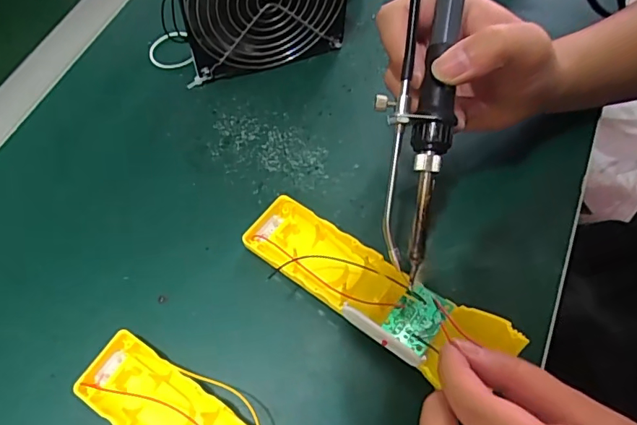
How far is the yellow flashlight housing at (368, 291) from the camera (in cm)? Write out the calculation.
Endpoints: (262, 214), (515, 356)
Real span ≈ 16.9 cm
Span in pixels = √((515 − 262)² + (356 − 214)²) = 290 px
Focal length ≈ 480 px
Depth = focal length × real span / span in pixels = 480 × 16.9 / 290 = 28.0 cm
